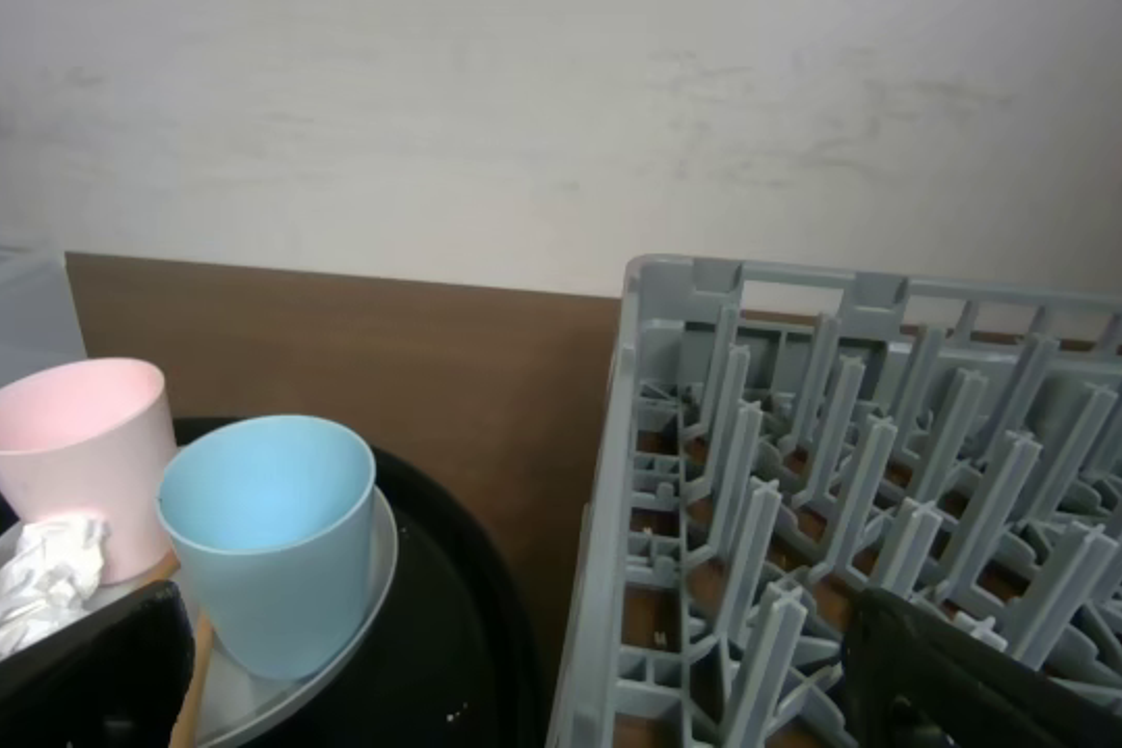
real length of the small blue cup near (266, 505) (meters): 0.097
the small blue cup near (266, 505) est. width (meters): 0.063
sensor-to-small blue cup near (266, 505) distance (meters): 0.279
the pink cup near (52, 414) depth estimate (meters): 0.308
